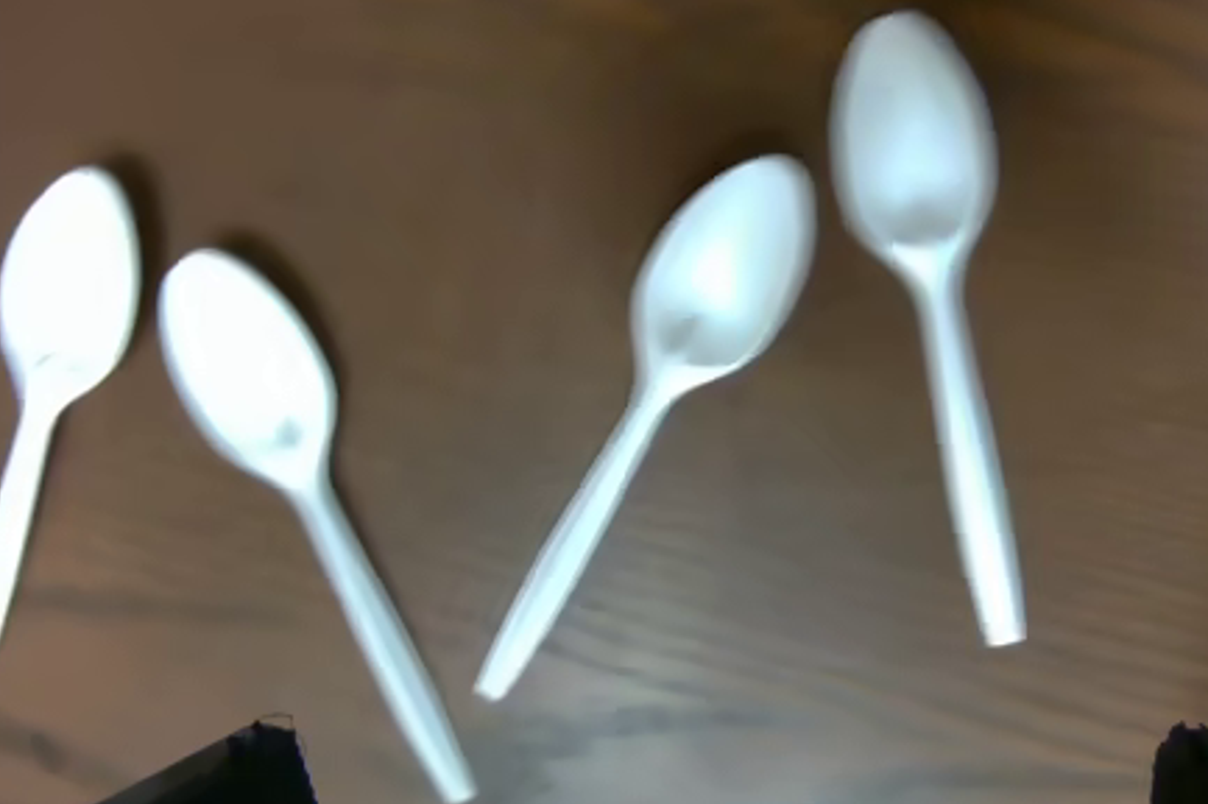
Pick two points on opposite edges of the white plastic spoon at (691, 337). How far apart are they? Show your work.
True size ≈ 15.3 cm
Endpoints: (531, 658), (781, 158)
Size in the image = √((781 − 531)² + (658 − 158)²) = 559 px
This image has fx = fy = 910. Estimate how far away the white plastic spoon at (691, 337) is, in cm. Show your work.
Depth = focal length × true size / size in the image = 910 × 15.3 / 559 = 24.9 cm
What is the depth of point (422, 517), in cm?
25.6
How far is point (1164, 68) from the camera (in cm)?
23.7
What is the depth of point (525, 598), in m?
0.26
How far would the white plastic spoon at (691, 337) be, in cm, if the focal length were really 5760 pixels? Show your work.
Depth = focal length × true size / size in the image = 5760 × 15.3 / 559 = 157.7 cm
